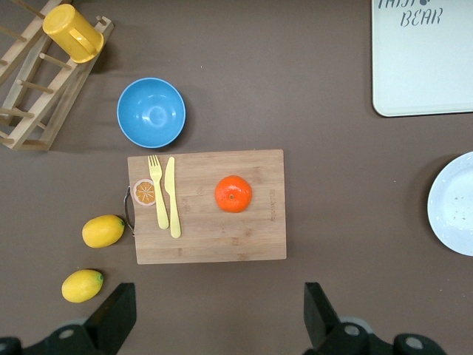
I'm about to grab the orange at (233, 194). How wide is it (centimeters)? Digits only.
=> 7.3
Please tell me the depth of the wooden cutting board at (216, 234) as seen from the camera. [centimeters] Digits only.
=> 61.6
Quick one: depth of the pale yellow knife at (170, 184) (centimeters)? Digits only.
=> 60.3
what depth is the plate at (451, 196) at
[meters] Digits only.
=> 0.606
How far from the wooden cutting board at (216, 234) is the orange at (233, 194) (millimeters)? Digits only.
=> 117
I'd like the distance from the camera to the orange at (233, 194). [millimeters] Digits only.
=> 553
